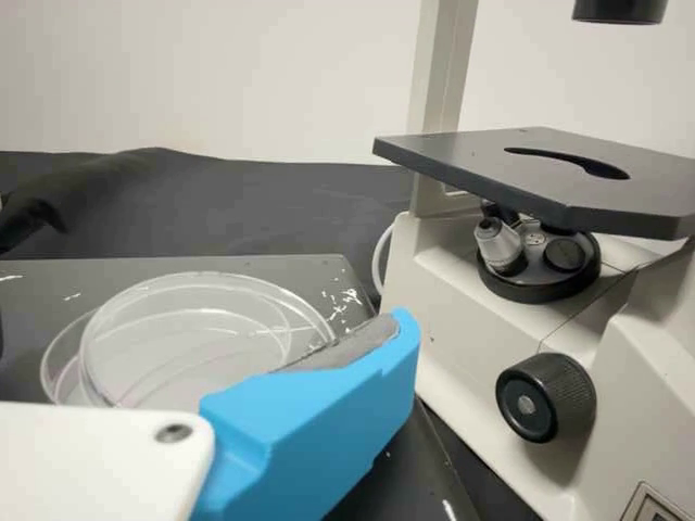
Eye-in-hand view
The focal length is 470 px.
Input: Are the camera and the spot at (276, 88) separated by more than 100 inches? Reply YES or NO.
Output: NO
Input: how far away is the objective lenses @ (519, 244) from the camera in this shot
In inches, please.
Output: approx. 11.5 inches
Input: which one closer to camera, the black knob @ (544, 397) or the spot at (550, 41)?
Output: the black knob @ (544, 397)
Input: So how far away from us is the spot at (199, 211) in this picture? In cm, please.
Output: approx. 71.8 centimeters
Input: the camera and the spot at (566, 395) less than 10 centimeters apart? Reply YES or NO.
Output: NO
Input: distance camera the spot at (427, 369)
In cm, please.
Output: approx. 36.4 centimeters
